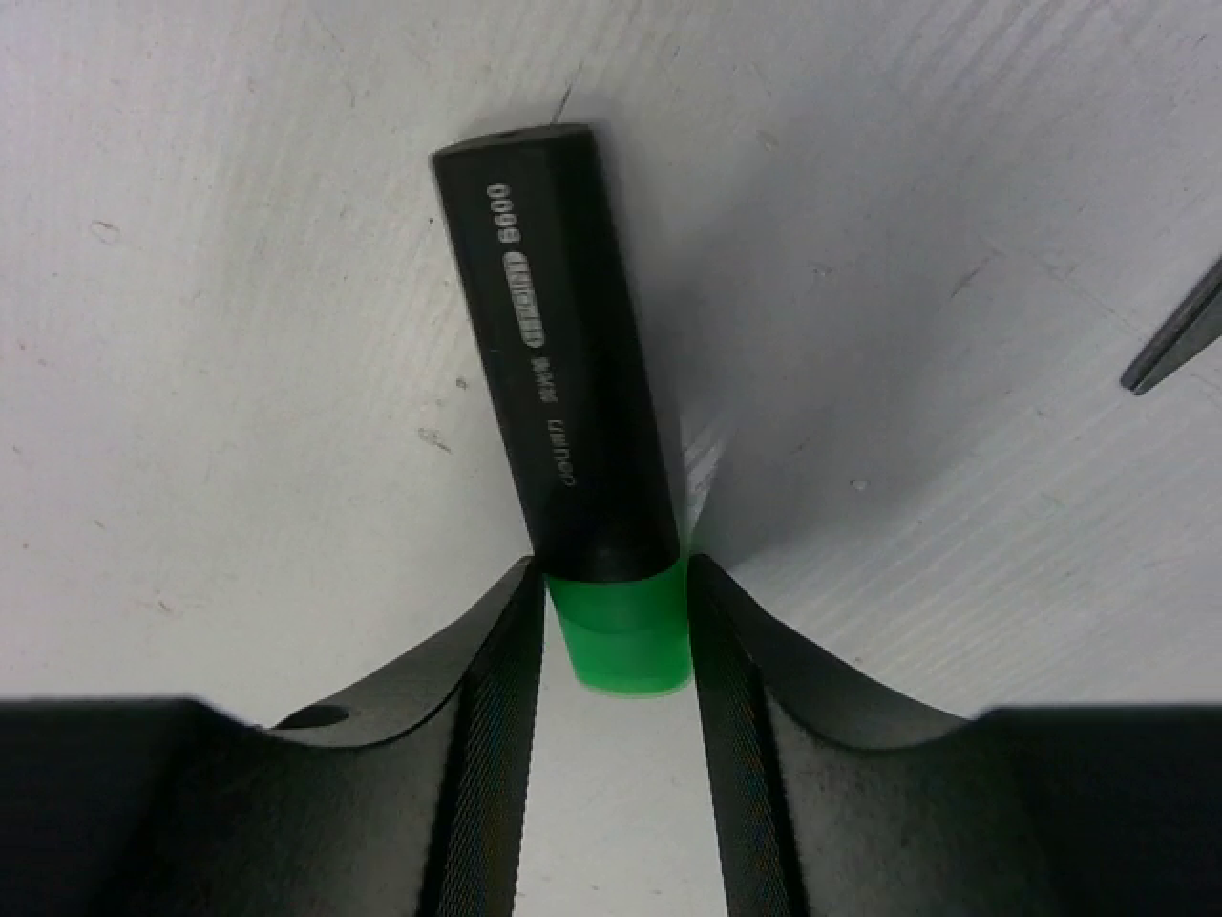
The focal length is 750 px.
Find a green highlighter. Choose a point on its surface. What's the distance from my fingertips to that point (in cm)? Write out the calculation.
Where the fingertips would meet: pixel (619, 560), depth ~ 14.9 cm
Green highlighter: pixel (524, 191), depth ~ 10.0 cm
Forward = object depth - fingertip depth = 10.0 - 14.9 = -4.9 cm
Right of the fingertips ~ -1.2 cm
Down from the fingertips ~ -5.5 cm
Distance = sqrt(forward**2 + right**2 + down**2) = sqrt((-4.9)**2 + (-1.2)**2 + (-5.5)**2) = 7.5 cm
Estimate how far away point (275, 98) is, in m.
0.109
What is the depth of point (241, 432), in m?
0.148
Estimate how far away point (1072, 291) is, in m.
0.106
